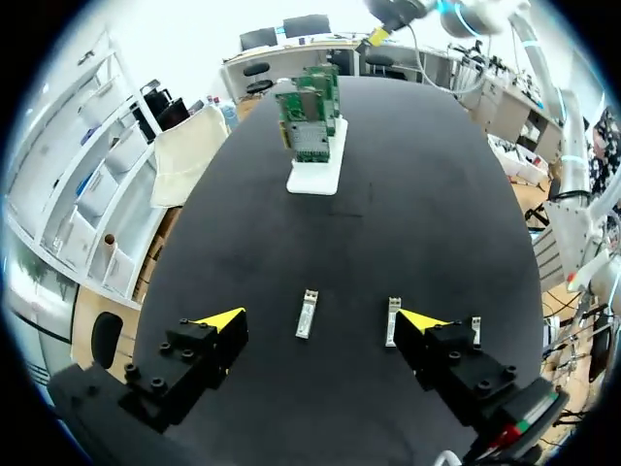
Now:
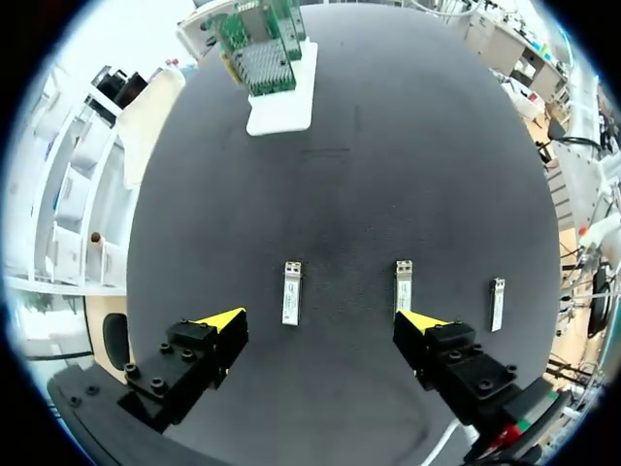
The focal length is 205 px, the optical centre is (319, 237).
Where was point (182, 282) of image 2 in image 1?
[210, 293]
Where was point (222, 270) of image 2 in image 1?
[251, 289]
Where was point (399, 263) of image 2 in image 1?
[391, 298]
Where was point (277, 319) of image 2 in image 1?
[291, 333]
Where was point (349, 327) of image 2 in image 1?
[349, 345]
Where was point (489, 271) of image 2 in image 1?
[469, 311]
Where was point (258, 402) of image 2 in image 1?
[255, 407]
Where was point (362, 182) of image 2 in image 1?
[370, 238]
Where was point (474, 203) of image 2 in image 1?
[457, 257]
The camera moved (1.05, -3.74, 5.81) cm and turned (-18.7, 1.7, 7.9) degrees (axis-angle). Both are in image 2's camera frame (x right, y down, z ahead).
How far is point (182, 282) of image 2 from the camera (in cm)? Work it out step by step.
Match in image 1: (210, 293)
Lens distortion: too large to triangulate
Estimated depth ≈ 19.7 cm
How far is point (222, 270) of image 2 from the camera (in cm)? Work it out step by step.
Match in image 1: (251, 289)
Lens distortion: too large to triangulate
Estimated depth ≈ 19.3 cm
